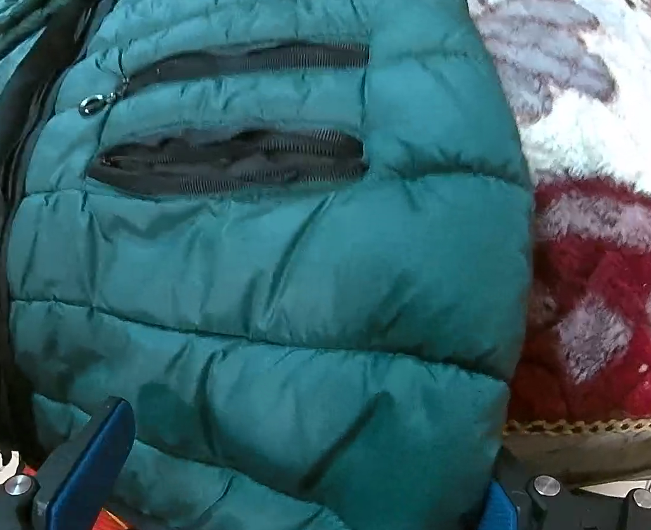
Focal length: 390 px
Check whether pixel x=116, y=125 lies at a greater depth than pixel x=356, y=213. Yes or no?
Yes
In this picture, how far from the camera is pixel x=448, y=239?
9.6 centimetres
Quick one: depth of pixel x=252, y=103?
12.4 centimetres
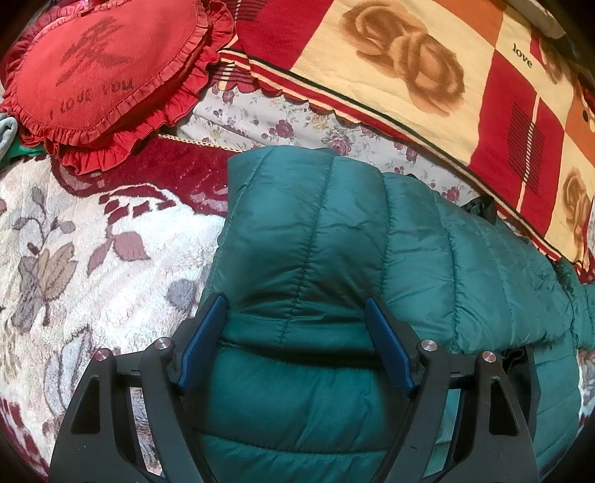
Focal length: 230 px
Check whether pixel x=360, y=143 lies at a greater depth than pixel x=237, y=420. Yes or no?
Yes
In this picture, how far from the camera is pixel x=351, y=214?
13.3 centimetres
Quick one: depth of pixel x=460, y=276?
11.2 centimetres
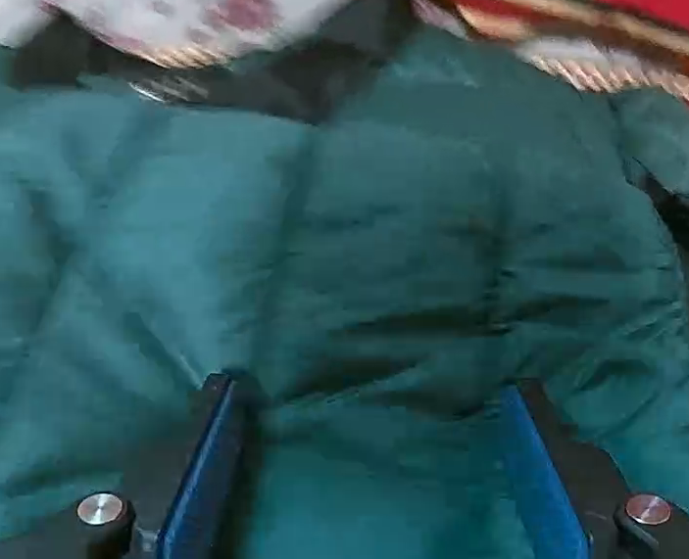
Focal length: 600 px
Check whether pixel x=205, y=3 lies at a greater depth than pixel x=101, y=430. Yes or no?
Yes
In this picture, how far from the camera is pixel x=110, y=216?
13.7 centimetres
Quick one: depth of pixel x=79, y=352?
12.0 centimetres
